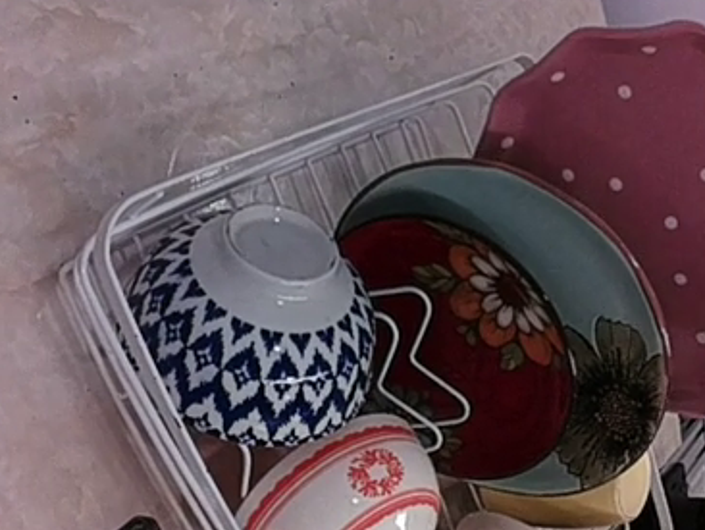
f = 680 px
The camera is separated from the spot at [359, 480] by 273 mm.
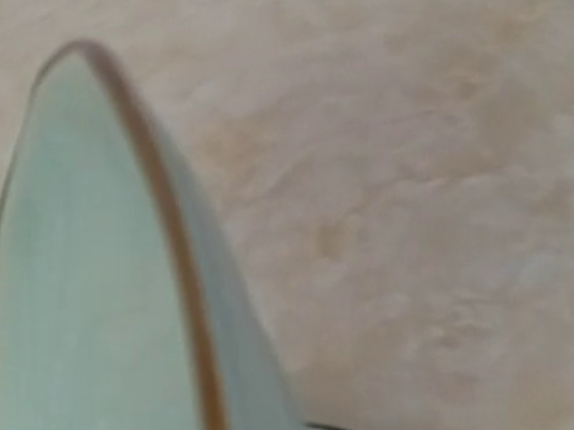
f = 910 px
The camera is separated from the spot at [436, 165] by 452 mm.
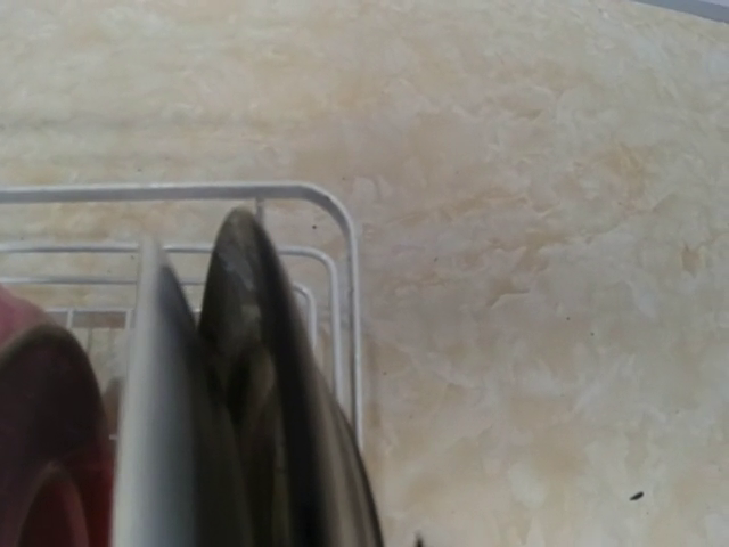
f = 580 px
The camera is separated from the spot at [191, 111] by 338 mm.
